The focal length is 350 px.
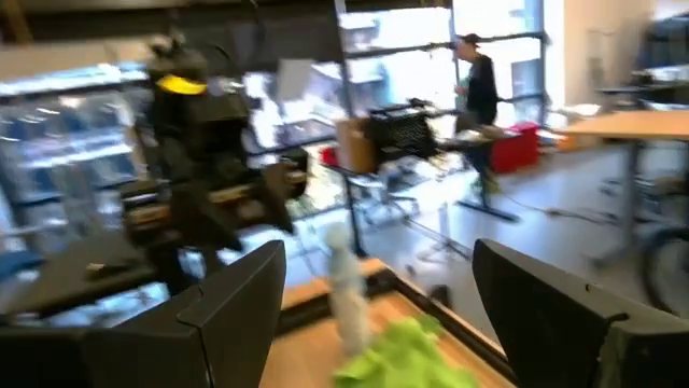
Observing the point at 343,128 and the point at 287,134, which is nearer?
the point at 343,128

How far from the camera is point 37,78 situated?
2899mm

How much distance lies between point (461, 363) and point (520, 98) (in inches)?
191.90

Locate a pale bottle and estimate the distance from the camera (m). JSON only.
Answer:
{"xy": [348, 282], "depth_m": 0.574}

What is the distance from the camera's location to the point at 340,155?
2.716m

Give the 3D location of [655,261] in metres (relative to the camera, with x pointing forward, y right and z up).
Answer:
(1.963, 1.724, -0.385)

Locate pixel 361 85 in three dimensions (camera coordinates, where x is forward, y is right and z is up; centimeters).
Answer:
(388.9, 10.8, 120.0)

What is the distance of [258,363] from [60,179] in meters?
3.946

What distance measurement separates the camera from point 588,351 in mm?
62

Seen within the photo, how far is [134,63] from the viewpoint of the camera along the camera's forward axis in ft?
10.214

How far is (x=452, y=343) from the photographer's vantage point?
0.624 m

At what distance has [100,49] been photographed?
3.018 metres

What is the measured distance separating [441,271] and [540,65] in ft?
11.903

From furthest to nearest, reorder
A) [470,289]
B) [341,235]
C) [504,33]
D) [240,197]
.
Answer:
[504,33], [470,289], [341,235], [240,197]

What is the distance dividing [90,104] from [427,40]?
137.96 inches

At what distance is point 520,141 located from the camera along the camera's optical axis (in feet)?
14.499

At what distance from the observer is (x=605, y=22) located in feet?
14.240

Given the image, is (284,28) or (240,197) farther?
(284,28)

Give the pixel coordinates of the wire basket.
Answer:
(403,136)
